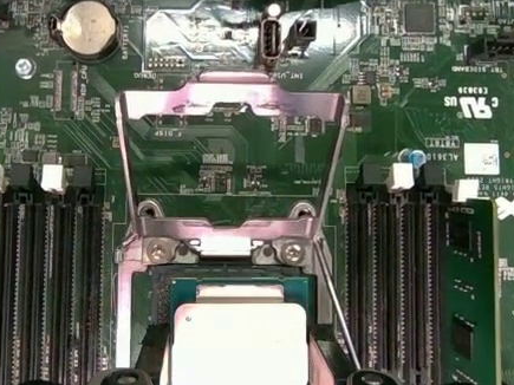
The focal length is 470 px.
Estimate the white label at (480, 155)'s real width, not how big it looks in the image.
a. 0.013 meters
b. 0.123 meters
c. 0.059 meters
d. 0.028 meters
Answer: a. 0.013 meters
How far into the scene is the white label at (480, 155), counting from the camera?
a. 0.367 meters
b. 0.173 meters
c. 0.777 meters
Answer: b. 0.173 meters
